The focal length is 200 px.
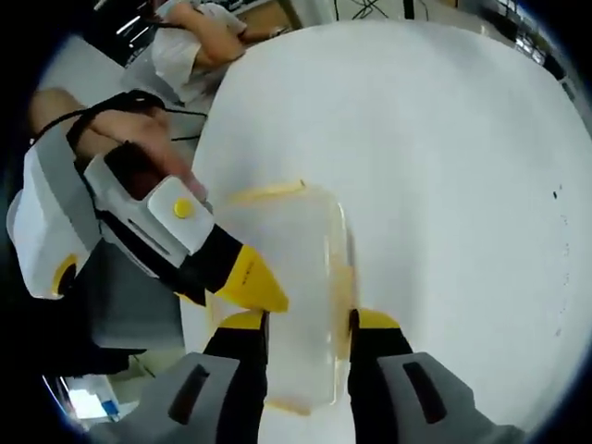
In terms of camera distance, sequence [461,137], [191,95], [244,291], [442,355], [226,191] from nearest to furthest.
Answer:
[244,291]
[442,355]
[461,137]
[226,191]
[191,95]

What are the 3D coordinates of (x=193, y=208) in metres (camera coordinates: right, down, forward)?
(-0.045, -0.007, 0.071)

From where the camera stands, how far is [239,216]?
236mm

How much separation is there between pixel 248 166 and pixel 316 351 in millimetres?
239

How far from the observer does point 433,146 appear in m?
0.172

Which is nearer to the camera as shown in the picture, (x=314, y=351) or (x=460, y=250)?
(x=460, y=250)

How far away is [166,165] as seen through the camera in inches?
2.85

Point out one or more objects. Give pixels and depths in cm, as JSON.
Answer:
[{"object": "container", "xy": [290, 277], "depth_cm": 19.8}]

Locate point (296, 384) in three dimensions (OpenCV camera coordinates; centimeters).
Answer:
(-0.8, 18.3, 17.1)

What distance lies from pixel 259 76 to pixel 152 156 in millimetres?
349

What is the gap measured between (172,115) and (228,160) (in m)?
0.187

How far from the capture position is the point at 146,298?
9.10 inches

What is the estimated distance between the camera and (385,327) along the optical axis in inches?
3.22

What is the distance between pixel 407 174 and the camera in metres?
0.178

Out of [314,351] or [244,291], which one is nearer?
[244,291]

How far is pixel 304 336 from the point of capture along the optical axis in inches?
7.13

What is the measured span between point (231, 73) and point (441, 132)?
0.457 metres

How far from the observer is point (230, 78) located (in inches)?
13.30
